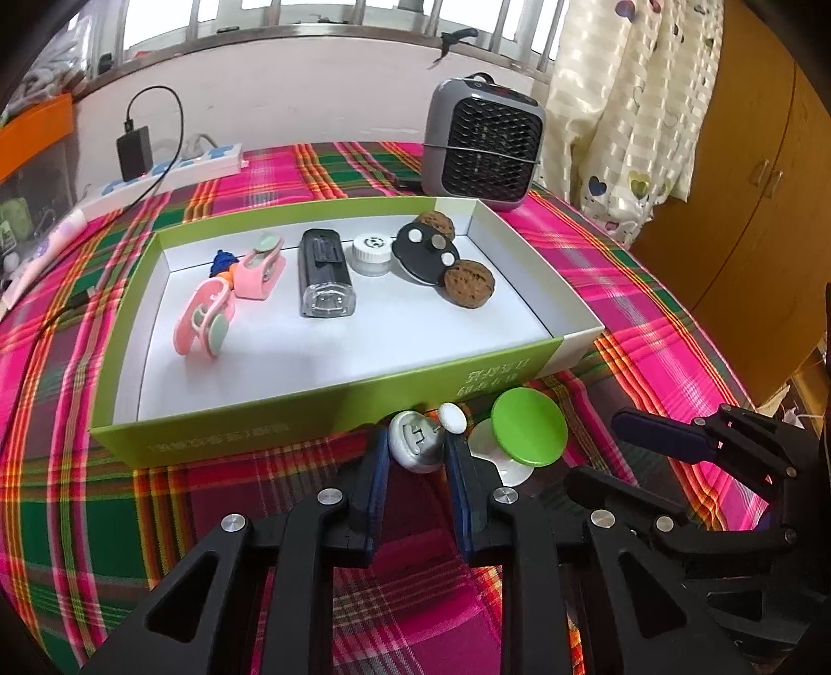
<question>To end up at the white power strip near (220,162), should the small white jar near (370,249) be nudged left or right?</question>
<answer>left</answer>
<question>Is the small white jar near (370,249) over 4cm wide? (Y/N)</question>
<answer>N</answer>
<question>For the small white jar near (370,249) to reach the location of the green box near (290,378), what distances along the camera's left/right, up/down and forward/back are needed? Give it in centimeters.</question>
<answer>3.1cm to the left / 7.4cm down / 4.5cm back</answer>
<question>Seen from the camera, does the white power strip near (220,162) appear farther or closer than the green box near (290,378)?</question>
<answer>farther</answer>
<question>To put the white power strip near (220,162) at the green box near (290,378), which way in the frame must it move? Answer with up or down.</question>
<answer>down</answer>
